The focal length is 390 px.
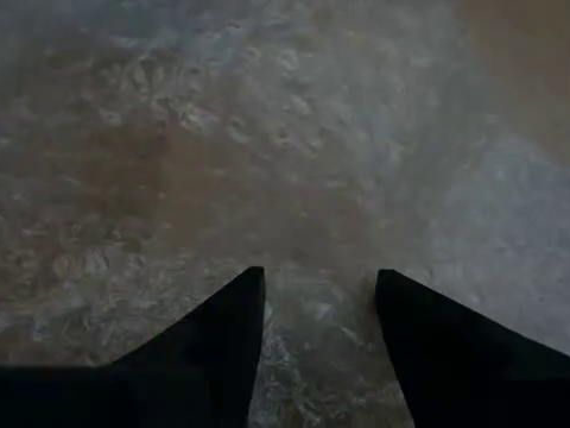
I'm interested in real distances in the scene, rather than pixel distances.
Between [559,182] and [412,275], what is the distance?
0.06m

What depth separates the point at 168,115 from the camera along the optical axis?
11.4 centimetres

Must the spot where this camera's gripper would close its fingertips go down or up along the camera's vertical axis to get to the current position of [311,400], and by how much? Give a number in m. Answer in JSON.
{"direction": "down", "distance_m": 0.027}

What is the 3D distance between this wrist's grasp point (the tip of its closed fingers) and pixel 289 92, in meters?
0.06

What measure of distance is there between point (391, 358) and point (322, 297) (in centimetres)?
2.3

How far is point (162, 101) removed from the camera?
4.51 inches

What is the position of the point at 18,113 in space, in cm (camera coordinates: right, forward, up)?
(-7.8, 11.1, 2.9)

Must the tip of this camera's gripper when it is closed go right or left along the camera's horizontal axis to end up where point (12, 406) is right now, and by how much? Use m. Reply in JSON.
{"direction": "left", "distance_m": 0.035}

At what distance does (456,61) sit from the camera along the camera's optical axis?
0.441 feet

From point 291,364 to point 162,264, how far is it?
0.04 meters

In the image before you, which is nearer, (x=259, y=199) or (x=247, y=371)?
(x=247, y=371)

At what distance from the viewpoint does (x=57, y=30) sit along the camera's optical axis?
11.6 centimetres

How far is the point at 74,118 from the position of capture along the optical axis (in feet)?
0.35

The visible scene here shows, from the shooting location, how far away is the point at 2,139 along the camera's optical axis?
0.11m

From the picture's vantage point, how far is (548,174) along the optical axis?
0.406ft

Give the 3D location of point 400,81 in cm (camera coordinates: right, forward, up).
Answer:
(3.9, 12.9, 4.4)

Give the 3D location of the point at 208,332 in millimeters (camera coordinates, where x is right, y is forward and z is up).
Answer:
(-13, 67, -21)

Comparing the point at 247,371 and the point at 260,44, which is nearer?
the point at 247,371

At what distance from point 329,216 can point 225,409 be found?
6.1 cm

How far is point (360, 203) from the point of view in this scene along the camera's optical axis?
0.373ft

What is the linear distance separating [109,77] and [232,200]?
0.169ft

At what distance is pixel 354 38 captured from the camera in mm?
133

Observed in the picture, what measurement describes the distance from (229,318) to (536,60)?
5.64 inches

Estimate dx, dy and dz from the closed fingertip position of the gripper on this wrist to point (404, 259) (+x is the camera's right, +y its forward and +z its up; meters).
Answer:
(0.024, 0.000, 0.007)
